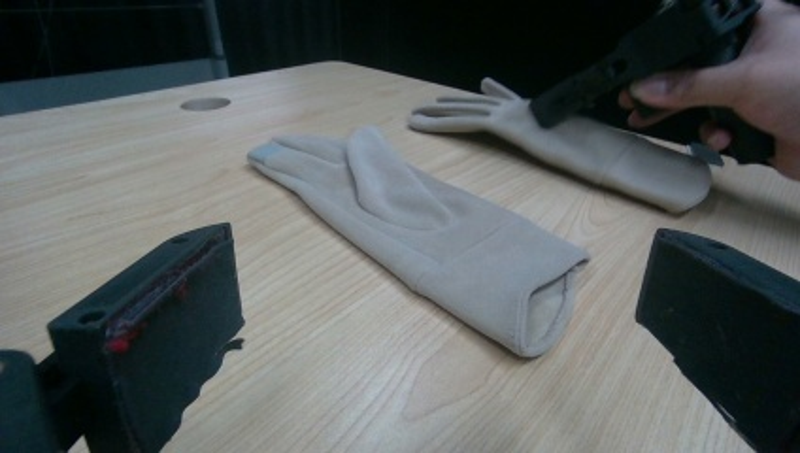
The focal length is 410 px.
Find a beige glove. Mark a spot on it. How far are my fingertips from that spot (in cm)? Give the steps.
Where the fingertips would meet: at (434, 253), depth ≈ 11.4 cm
Beige glove: at (600, 153), depth ≈ 29.2 cm
Ahead = object depth - fingertip depth = 29.2 - 11.4 = 17.8 cm
Right of the fingertips ≈ 13.4 cm
Down from the fingertips ≈ -6.0 cm
Straight-line distance = √(ahead² + right² + down²) = √(17.8² + 13.4² + (-6.0)²) = 23.1 cm
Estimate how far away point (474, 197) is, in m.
0.27
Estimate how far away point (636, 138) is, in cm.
29.2
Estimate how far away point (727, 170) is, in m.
0.32
